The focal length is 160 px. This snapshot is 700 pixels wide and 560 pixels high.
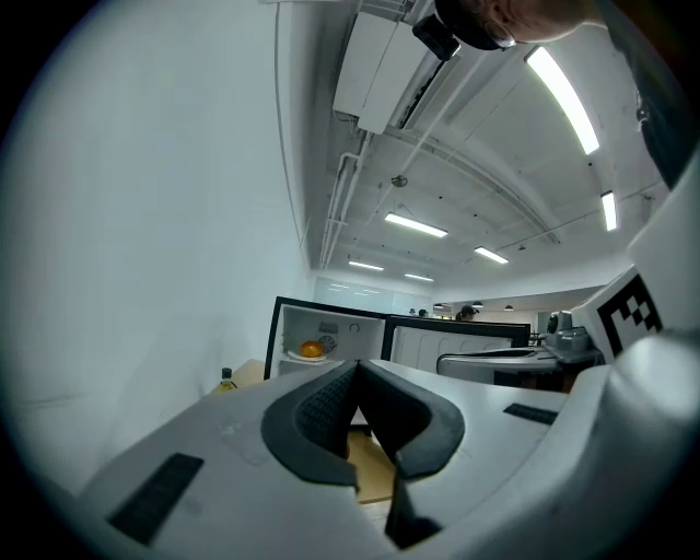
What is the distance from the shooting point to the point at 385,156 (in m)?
2.051

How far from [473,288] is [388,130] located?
5.268 m

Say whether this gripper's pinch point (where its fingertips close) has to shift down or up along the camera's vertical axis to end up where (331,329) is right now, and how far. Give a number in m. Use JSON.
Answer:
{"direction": "down", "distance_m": 0.176}

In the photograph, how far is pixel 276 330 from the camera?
49.9 cm

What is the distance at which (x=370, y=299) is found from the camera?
5110 mm

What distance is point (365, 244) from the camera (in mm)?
4560

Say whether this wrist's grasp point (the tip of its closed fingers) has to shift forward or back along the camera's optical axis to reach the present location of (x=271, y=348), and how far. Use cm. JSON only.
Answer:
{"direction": "forward", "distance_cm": 37.6}

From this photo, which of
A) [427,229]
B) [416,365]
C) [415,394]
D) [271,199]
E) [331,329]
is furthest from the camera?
[427,229]

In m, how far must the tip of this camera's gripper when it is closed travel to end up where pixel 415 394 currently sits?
0.051

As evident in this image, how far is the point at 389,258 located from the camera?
16.603ft

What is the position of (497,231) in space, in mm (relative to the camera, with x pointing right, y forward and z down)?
(3365, 3040, -1112)

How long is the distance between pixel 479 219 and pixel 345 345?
377.5 cm

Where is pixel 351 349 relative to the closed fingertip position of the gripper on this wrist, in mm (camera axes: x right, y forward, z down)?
(-12, 609, 269)

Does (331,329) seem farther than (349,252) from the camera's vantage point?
No

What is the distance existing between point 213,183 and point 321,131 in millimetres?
1790

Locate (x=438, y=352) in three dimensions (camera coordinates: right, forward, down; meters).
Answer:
(0.233, 0.398, 0.201)

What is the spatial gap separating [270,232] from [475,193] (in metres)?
3.162

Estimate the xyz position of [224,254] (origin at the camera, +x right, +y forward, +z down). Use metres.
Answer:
(-0.517, 0.568, -0.100)

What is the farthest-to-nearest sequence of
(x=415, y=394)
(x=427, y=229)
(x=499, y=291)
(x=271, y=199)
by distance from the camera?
(x=499, y=291), (x=427, y=229), (x=271, y=199), (x=415, y=394)

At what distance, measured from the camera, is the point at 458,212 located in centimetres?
285.2

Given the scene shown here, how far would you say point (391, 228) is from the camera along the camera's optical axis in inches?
146.81

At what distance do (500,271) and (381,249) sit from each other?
4.116 metres

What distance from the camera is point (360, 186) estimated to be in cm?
272.7

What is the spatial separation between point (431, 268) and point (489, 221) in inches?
98.78

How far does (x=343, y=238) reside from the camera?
14.609 ft

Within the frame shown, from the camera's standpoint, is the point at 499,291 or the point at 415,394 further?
the point at 499,291

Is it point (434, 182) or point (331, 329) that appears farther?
point (434, 182)
